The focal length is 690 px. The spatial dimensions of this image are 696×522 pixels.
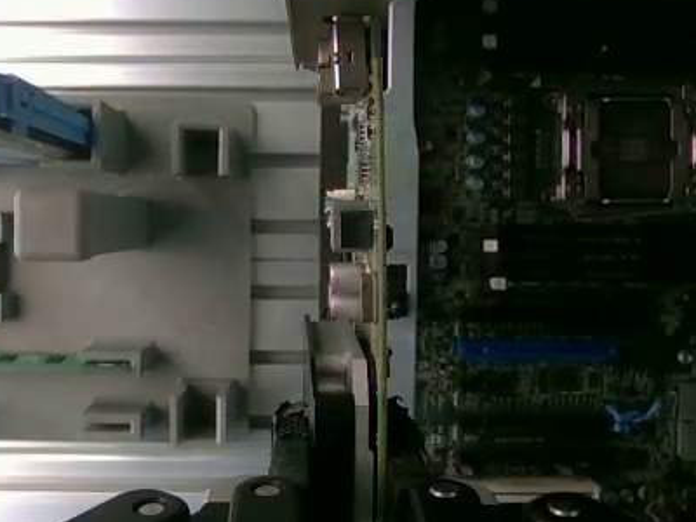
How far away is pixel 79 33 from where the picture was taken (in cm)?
39.8

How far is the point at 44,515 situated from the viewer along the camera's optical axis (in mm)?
413

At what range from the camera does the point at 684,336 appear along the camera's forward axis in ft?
1.352

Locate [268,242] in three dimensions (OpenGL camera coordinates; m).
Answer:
(-0.048, 0.011, -0.413)

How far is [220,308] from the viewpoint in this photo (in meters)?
0.409

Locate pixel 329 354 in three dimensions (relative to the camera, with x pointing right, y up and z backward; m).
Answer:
(-0.004, -0.020, -0.150)

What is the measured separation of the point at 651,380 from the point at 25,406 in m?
0.372

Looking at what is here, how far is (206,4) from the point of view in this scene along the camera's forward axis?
0.402 metres

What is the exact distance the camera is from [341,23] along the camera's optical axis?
0.143 m

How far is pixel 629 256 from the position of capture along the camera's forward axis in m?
0.404

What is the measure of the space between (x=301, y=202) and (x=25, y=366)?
184mm

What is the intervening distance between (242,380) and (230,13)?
0.725 feet

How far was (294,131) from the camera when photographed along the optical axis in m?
0.409

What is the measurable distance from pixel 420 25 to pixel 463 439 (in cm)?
24.1
